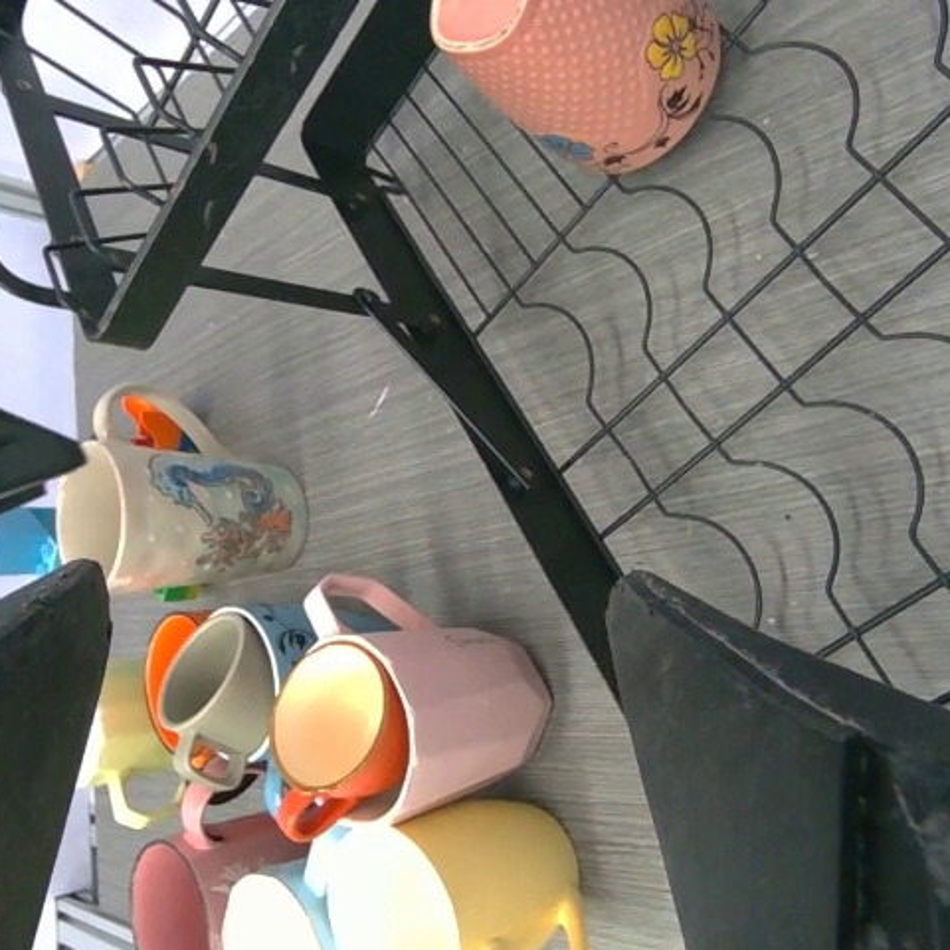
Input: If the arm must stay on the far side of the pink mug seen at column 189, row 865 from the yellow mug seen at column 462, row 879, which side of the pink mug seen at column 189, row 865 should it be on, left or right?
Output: left
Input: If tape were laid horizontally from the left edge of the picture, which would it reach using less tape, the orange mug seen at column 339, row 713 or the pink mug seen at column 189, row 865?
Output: the pink mug
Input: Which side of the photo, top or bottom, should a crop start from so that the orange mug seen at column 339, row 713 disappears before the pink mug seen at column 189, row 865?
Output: top
